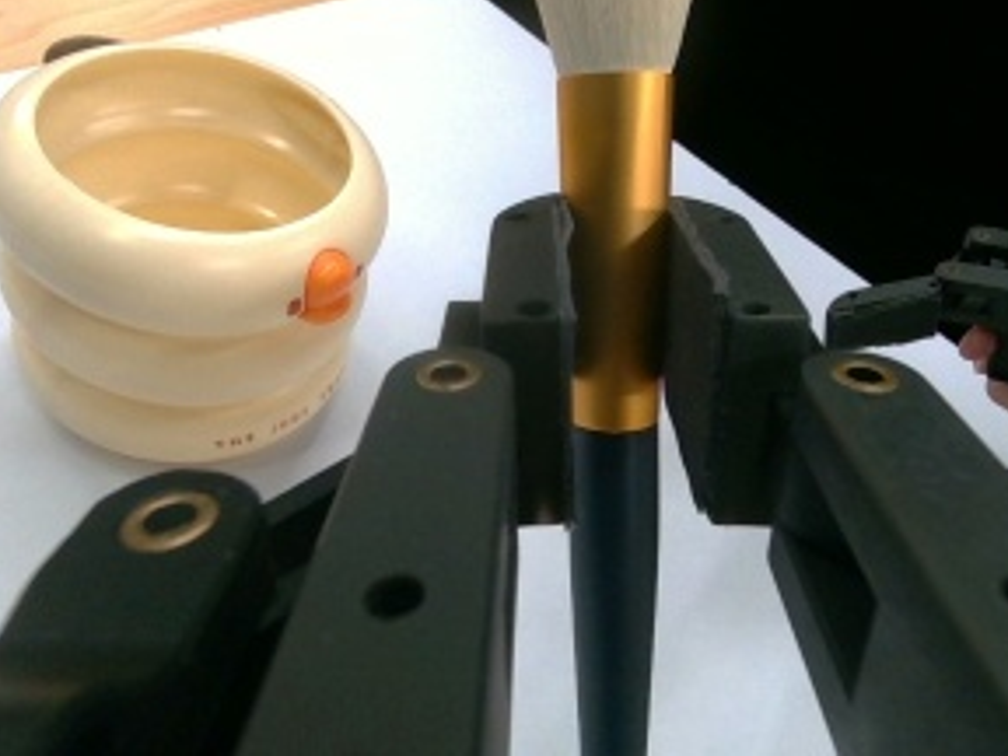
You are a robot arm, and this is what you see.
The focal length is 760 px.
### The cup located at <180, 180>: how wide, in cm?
10.4 centimeters

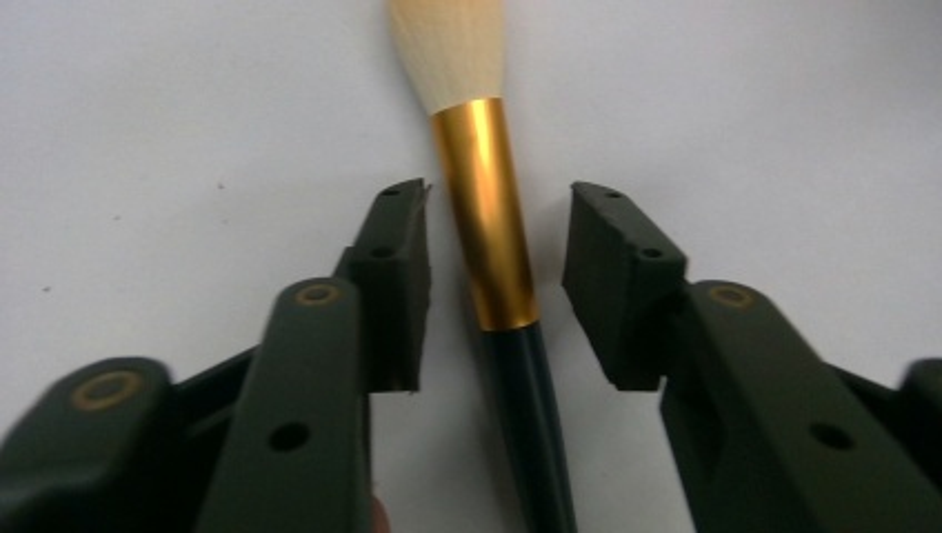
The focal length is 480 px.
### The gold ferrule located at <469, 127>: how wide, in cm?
1.3 centimeters

